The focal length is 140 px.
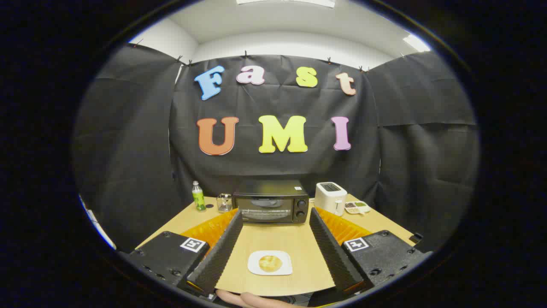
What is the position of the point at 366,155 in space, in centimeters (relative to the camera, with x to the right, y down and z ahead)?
(76.1, -3.8, 101.2)

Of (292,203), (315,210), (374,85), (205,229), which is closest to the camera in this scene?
(205,229)

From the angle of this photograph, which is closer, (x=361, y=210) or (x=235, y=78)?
(x=361, y=210)

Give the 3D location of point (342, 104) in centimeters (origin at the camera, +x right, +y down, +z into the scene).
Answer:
(55.3, -53.7, 101.1)

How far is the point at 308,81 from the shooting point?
1000 mm

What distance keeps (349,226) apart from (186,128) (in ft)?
3.842

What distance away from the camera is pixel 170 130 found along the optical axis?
0.868 metres

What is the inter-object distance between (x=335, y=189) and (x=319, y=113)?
0.696 meters

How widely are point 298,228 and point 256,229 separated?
0.641 feet

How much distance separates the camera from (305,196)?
567mm

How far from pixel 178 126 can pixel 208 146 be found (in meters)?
0.335

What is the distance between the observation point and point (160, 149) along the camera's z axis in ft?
2.547

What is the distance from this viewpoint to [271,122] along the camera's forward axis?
1007 millimetres

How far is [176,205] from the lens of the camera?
0.874 metres

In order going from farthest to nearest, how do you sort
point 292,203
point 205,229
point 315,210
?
point 292,203, point 315,210, point 205,229

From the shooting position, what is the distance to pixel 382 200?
0.922 m

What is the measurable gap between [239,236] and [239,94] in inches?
42.80

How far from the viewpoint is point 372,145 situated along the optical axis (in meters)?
1.001

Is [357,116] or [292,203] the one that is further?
[357,116]

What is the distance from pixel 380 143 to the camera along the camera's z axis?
3.264 ft

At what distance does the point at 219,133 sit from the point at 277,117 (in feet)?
1.498

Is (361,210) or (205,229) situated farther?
(361,210)

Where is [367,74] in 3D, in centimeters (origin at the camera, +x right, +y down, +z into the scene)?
(94.1, -102.2, 94.5)
